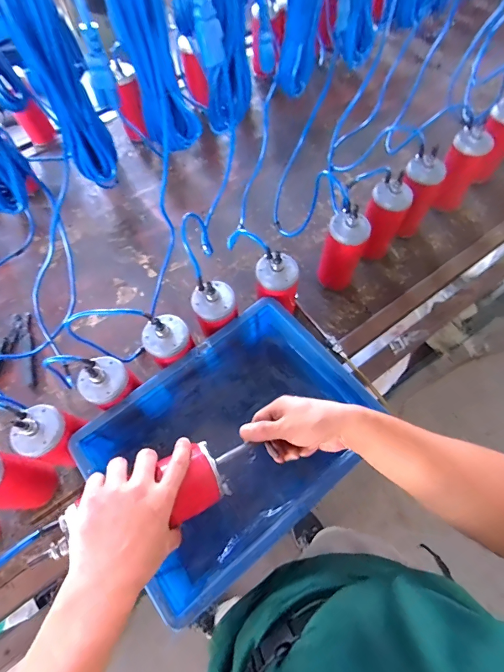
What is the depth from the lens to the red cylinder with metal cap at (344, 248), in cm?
71.1
